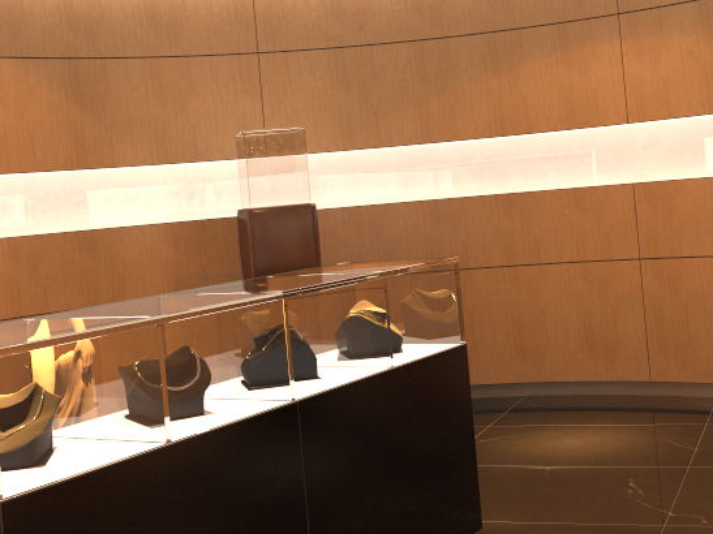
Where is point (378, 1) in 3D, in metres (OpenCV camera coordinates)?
(0.16, -1.91, 8.21)

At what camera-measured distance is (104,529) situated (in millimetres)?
3194

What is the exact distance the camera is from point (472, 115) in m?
8.16

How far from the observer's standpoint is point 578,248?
7.99m

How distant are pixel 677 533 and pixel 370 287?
173cm

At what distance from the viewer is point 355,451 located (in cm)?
423

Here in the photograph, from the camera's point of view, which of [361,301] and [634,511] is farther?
[634,511]

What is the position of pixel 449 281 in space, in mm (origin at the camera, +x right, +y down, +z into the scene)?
(393, 62, 4902)

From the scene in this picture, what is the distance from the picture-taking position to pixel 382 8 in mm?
8212

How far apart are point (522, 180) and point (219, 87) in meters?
2.23

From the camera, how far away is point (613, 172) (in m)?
7.81

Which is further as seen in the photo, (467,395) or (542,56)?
(542,56)

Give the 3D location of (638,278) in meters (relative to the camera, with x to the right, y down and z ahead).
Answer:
(1.90, 0.07, 7.79)

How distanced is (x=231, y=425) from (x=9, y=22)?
15.3 ft

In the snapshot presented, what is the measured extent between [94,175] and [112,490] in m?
4.83

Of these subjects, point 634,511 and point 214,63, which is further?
point 214,63

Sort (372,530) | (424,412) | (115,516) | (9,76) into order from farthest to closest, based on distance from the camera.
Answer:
(9,76)
(424,412)
(372,530)
(115,516)

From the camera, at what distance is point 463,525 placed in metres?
4.90

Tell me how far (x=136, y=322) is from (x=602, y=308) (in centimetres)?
517

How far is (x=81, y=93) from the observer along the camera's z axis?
7707mm

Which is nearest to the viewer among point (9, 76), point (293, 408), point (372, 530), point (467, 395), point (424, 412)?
point (293, 408)

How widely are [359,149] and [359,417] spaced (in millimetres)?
4257

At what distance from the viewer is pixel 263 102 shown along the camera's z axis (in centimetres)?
819
